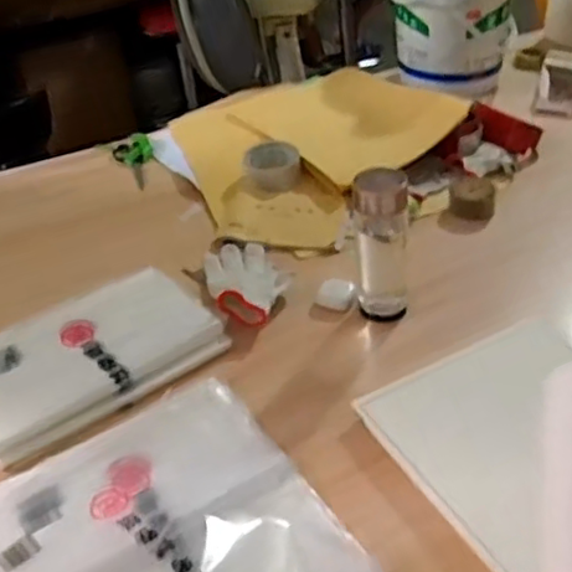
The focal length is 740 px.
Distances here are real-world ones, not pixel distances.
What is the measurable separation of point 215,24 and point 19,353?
88.3 centimetres

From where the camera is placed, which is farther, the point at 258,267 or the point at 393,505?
the point at 258,267

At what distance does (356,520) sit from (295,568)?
0.329 ft

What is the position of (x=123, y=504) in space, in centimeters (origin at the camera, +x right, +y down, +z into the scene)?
(-15.8, 21.6, 74.3)

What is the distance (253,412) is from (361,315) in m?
0.195

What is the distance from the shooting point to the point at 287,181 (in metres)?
1.191

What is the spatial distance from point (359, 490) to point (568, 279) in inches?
19.35

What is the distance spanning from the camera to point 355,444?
782 millimetres

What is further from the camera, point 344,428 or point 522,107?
point 522,107

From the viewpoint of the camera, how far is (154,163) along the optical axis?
1308mm

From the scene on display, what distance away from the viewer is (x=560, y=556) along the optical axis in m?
0.429

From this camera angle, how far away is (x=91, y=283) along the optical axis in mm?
1205

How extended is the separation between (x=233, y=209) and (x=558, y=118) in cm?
64.0

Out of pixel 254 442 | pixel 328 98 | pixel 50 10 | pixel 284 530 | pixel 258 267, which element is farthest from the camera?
pixel 50 10

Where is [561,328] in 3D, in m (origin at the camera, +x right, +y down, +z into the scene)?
(0.400, 0.061, 1.033)

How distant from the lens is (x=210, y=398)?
84.5 cm

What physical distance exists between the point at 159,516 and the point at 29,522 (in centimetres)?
13.0

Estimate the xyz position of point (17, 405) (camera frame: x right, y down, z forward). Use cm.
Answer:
(-29.5, 13.5, 86.1)

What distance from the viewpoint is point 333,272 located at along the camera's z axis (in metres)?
1.012

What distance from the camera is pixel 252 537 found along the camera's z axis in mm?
670

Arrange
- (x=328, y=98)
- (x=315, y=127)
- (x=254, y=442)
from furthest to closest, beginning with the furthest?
(x=328, y=98), (x=315, y=127), (x=254, y=442)

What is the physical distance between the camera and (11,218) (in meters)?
1.231

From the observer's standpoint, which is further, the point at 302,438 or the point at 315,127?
the point at 315,127
